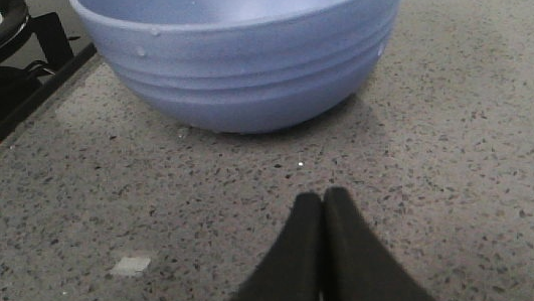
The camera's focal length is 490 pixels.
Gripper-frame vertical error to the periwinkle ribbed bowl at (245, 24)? For the arm to point straight at the periwinkle ribbed bowl at (245, 24), its up/down shift in the gripper's frame is 3.5 centimetres up.
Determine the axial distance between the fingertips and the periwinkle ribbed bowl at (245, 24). Ignoring sideways offset, the periwinkle ribbed bowl at (245, 24) is ahead of the fingertips along the gripper's axis by 6.3 centimetres.
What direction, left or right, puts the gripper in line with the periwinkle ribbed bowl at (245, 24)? Aligning the TCP with the periwinkle ribbed bowl at (245, 24) requires a shift to the left.
